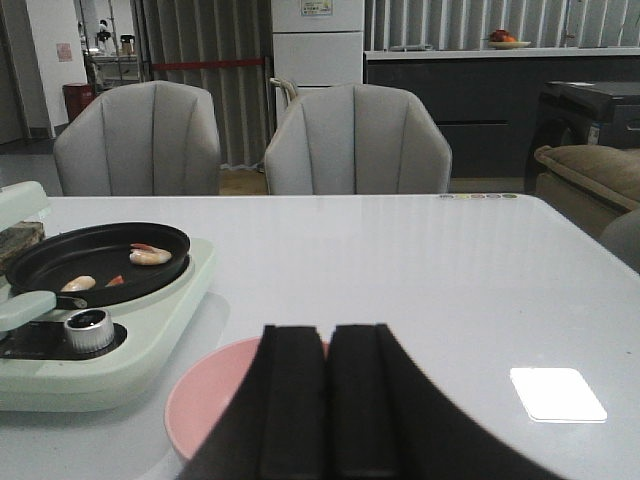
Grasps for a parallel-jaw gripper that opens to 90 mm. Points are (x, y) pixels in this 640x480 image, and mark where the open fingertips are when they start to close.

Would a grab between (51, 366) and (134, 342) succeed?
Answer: No

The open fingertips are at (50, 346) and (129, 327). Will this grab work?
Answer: Yes

